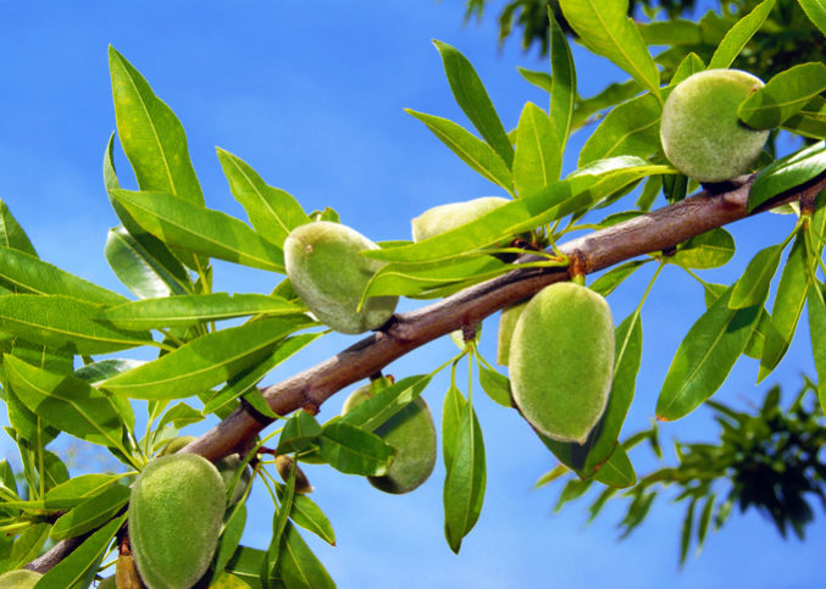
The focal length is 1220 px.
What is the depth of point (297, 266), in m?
0.311
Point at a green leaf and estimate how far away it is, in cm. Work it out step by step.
Position in the image: (527, 211)
Edges: (366, 255), (669, 167)
Apparent size = sqrt((669 - 366)^2 + (255 - 167)^2) = 316 px
True size ≈ 7.5 cm
Distance = focal length * true size / apparent size = 1220 * 7.5 / 316 = 29.0 cm
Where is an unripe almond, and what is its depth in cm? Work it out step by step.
Position in the image: (563, 361)
Edges: (558, 439), (567, 283)
Apparent size = sqrt((567 - 558)^2 + (439 - 283)^2) = 156 px
True size ≈ 4.0 cm
Distance = focal length * true size / apparent size = 1220 * 4.0 / 156 = 31.3 cm
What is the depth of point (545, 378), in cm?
30.9
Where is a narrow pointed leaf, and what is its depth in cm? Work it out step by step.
Position in the image: (194, 310)
Edges: (99, 317), (297, 305)
Apparent size = sqrt((297 - 99)^2 + (317 - 305)^2) = 198 px
True size ≈ 5.2 cm
Distance = focal length * true size / apparent size = 1220 * 5.2 / 198 = 32.0 cm
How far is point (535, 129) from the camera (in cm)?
32.4
